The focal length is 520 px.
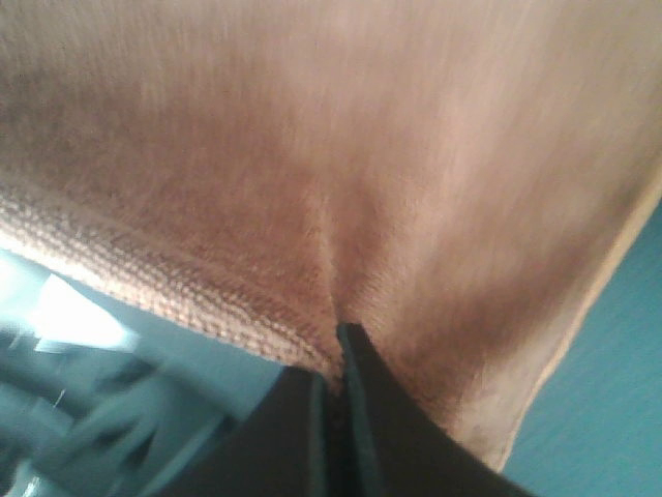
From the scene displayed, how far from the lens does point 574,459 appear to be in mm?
241

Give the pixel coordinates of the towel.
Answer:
(341, 135)

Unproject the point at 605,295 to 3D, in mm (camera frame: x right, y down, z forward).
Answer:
(108, 26, 206)

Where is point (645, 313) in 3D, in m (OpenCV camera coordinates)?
(0.122, 0.032, 0.203)

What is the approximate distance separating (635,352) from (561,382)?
33 mm

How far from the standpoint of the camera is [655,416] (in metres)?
0.219

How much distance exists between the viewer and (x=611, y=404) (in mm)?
223

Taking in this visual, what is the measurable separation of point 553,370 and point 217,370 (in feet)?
0.592

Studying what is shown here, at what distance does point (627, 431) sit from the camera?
0.226 m

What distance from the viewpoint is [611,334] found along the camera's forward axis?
21.1 cm

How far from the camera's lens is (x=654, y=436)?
223 mm

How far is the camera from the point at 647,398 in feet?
0.711

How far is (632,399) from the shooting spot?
0.219m
